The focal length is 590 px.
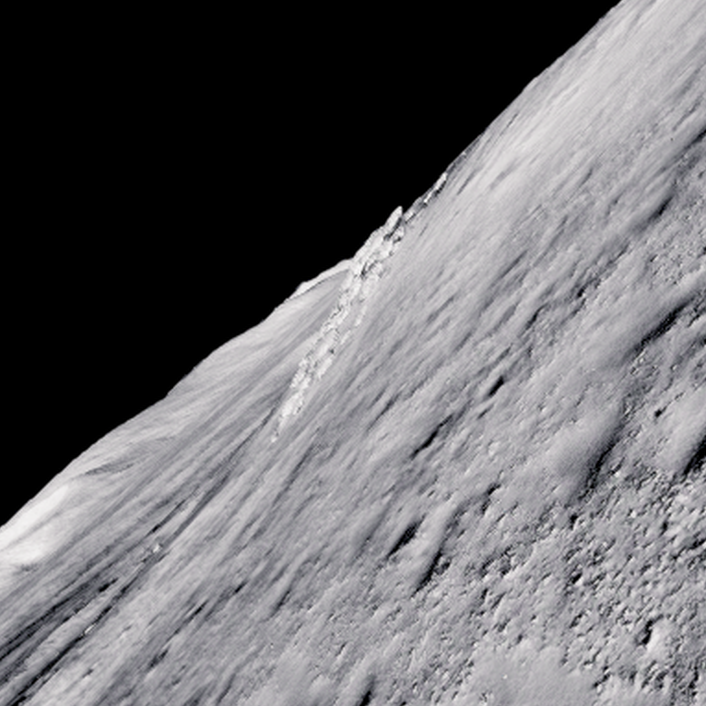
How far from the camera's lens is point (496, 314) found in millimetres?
10016

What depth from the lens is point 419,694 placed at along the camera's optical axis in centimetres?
482

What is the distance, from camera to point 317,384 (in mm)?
21083

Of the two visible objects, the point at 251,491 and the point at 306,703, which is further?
the point at 251,491

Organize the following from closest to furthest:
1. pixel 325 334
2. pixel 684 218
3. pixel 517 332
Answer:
pixel 684 218 < pixel 517 332 < pixel 325 334

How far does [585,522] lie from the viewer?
14.6 feet

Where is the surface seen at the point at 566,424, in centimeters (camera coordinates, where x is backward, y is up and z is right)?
(-571, -73, 220)

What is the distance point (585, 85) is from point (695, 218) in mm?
10753

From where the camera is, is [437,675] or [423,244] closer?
[437,675]

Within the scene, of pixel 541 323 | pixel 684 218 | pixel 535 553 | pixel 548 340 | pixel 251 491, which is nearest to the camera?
pixel 535 553

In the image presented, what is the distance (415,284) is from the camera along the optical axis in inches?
660

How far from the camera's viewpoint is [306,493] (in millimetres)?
12635

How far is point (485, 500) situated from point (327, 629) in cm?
277

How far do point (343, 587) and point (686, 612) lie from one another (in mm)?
5218

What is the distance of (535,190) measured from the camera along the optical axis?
42.9 ft

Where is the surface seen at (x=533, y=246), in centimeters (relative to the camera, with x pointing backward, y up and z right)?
(-1082, 202, 347)

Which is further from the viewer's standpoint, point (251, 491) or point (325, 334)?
point (325, 334)

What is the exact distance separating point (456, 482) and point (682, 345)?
313 centimetres

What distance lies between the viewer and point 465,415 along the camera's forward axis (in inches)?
322

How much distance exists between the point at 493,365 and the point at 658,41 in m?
9.73

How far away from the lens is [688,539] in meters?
3.49

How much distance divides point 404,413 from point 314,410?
8428mm

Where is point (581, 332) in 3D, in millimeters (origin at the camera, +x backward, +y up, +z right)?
(-6838, 248, 2809)
